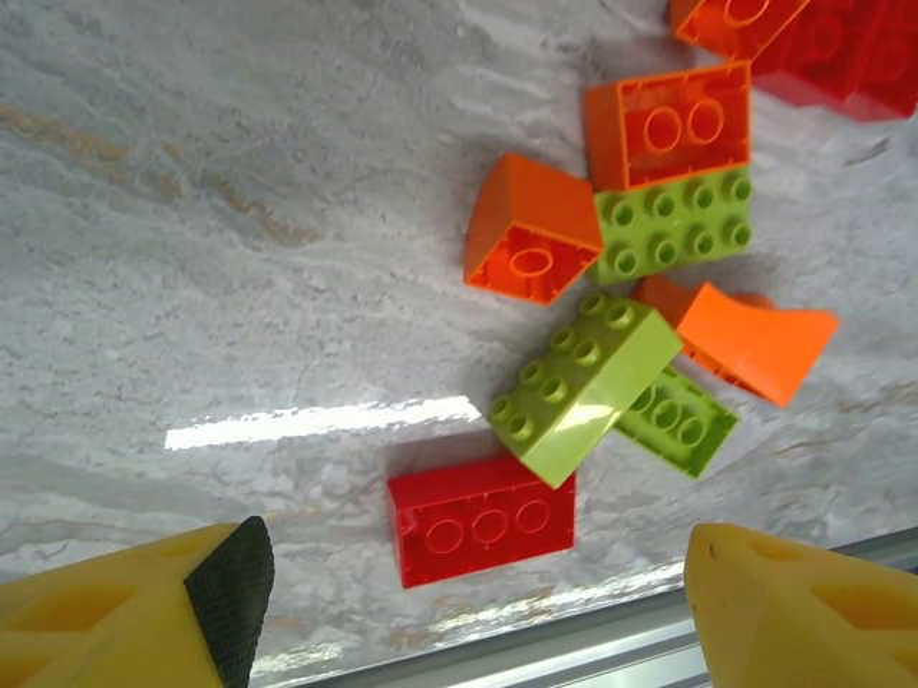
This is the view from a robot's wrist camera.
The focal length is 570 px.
Does the red lego at pixel (484, 521) need to move down or up in the image so that it reaches the lime lego at pixel (585, 384)? Up.
Is the lime lego at pixel (585, 384) too wide relative to a 2 cm gripper opening? (yes/no) Yes.
